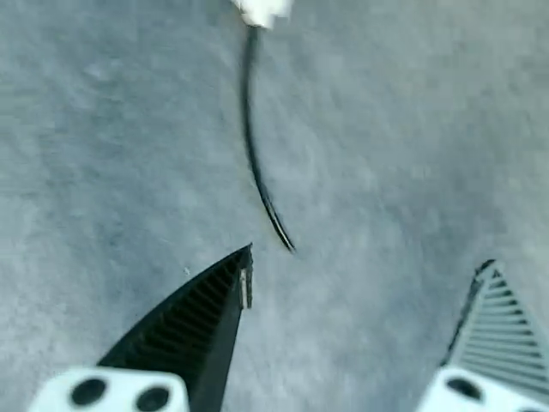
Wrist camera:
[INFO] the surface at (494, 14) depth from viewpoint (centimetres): 20.8
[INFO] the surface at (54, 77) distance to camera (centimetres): 25.1
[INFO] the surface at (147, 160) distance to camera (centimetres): 24.9
